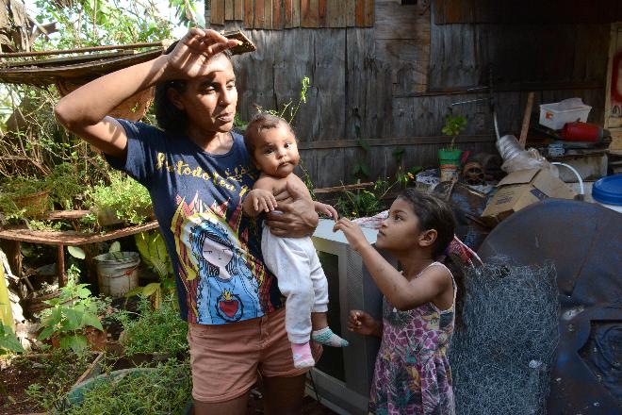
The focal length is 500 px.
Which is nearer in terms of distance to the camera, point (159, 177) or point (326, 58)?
point (159, 177)

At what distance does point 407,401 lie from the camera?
2100mm

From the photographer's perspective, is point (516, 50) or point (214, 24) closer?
point (214, 24)

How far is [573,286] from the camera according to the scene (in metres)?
2.46

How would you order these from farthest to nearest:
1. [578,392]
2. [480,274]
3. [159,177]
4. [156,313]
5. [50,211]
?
[50,211], [156,313], [480,274], [578,392], [159,177]

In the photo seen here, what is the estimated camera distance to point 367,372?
2.38 m

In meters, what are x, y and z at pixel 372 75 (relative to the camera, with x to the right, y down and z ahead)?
(0.72, -1.53, 5.83)

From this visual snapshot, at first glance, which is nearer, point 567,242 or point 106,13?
point 567,242

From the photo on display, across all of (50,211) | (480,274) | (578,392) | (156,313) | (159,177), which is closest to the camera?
(159,177)

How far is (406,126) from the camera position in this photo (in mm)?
6086

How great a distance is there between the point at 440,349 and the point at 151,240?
3.38m

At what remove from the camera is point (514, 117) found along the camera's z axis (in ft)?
21.1

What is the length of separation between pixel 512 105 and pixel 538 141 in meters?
0.57

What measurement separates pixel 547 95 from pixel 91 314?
5.92 meters

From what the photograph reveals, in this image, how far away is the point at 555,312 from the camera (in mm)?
2420

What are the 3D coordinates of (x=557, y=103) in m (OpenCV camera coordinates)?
(3.05, -1.29, 6.21)

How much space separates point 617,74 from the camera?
21.8ft

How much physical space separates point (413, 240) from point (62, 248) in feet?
11.4

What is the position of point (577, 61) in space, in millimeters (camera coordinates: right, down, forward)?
(3460, -1893, 6520)

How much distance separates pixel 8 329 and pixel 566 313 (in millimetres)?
3197

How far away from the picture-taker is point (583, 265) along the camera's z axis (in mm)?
2443

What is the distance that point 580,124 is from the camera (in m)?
5.96

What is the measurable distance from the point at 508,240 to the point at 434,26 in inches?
157
